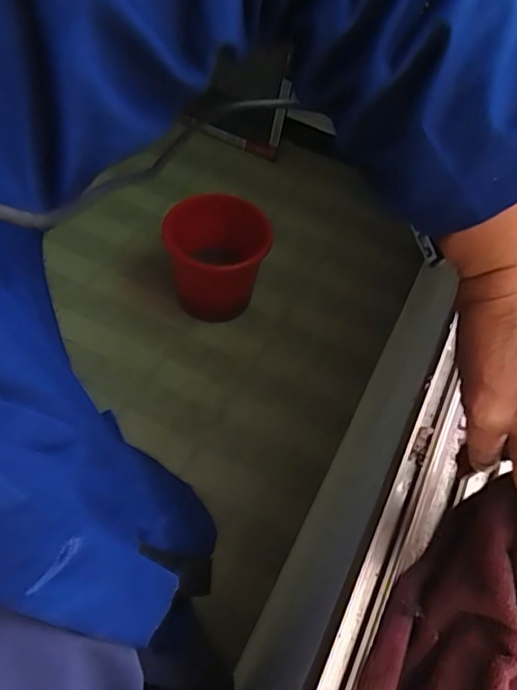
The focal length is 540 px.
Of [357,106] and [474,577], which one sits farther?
[474,577]

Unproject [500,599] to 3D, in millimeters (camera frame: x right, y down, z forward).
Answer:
(123, 129, 272)

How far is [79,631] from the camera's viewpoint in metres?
0.205

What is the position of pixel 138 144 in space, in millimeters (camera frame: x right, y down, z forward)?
(-51, -86, 230)

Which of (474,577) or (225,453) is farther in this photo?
(225,453)

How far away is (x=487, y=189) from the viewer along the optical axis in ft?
0.777

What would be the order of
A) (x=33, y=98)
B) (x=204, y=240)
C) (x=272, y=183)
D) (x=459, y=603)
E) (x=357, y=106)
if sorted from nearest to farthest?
(x=33, y=98)
(x=357, y=106)
(x=459, y=603)
(x=204, y=240)
(x=272, y=183)

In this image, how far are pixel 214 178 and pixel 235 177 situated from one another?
82mm

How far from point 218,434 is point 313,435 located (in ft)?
0.849

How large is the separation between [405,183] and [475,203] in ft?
0.117

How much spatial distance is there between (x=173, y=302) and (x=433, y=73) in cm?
148.2

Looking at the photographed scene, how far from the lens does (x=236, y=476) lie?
1.432 meters

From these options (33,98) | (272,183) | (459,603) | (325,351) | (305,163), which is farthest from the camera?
(305,163)

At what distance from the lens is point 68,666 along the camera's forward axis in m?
0.208

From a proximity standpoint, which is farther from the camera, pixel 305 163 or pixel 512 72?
pixel 305 163

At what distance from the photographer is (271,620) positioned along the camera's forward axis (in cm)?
99.2

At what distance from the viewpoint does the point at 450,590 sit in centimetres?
28.7

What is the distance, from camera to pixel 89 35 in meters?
0.178

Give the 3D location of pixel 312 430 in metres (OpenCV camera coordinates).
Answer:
(0.148, 0.234, 1.475)

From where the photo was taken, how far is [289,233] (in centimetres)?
179.4

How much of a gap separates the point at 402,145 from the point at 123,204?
179.6cm

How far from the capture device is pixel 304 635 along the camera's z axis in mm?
951

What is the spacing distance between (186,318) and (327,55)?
1443mm
